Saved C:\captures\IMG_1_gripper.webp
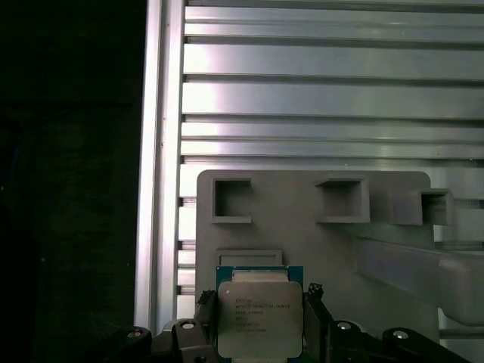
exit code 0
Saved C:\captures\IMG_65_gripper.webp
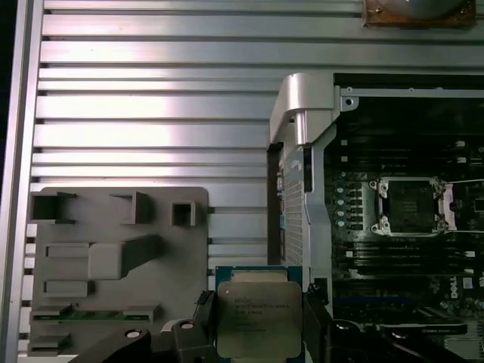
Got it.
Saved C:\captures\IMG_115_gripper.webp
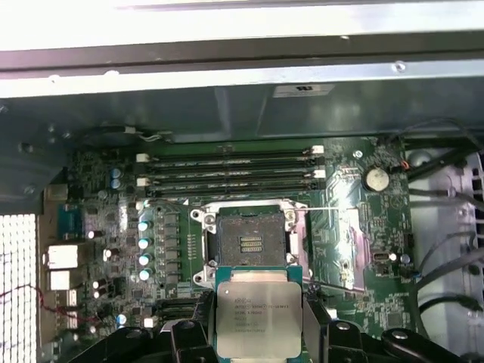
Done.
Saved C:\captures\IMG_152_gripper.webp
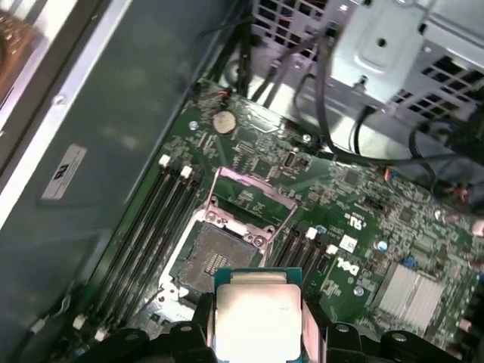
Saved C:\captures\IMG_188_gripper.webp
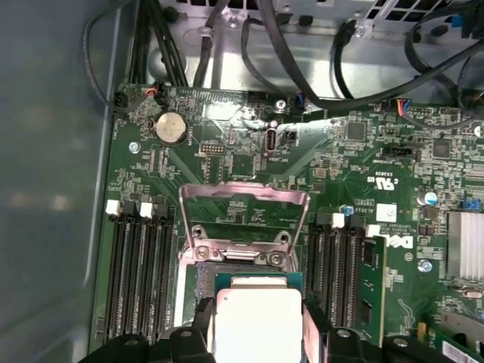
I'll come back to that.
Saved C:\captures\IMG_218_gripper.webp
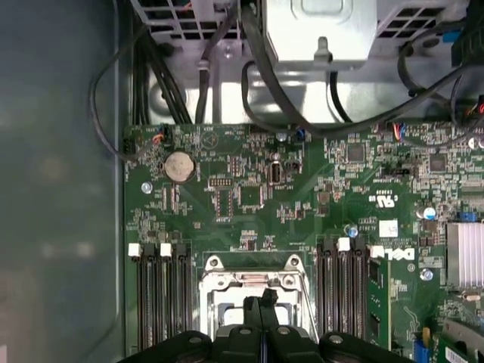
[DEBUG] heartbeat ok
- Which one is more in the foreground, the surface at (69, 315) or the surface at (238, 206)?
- the surface at (69, 315)
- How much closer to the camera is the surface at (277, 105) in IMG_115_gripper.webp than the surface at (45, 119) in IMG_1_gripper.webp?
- 88.5 centimeters
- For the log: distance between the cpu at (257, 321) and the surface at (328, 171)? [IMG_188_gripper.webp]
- 10.5 centimeters
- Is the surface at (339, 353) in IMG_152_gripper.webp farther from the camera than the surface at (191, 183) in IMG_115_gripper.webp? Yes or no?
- no
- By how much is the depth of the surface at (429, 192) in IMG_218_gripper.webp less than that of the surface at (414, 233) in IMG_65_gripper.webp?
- 16.1 centimeters
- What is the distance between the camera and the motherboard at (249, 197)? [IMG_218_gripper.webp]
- 21.1 centimeters
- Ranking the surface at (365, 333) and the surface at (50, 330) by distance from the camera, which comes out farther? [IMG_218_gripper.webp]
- the surface at (365, 333)
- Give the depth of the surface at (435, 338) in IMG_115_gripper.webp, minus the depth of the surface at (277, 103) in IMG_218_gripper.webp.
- 11.6 centimeters
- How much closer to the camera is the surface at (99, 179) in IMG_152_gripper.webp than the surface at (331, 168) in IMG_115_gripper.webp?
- 7.5 centimeters
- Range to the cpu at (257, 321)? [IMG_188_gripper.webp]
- 14.9 centimeters
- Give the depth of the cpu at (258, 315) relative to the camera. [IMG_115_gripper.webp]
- 15.1 centimeters
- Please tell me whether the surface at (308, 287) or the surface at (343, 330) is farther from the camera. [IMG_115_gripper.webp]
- the surface at (308, 287)
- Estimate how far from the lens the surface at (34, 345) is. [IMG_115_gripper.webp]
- 21.8 centimeters
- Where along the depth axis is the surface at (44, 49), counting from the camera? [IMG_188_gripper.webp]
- 13.2 centimeters
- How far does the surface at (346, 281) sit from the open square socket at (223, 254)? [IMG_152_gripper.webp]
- 10.9 centimeters
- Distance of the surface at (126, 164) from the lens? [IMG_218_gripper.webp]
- 21.1 centimeters
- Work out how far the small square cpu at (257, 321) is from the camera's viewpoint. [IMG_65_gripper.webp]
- 14.9 centimeters
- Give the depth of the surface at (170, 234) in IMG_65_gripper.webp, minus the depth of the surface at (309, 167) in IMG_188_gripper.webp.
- 18.2 centimeters
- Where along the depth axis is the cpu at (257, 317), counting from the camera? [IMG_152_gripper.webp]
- 15.0 centimeters
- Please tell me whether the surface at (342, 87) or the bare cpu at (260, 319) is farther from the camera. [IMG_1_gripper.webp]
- the surface at (342, 87)
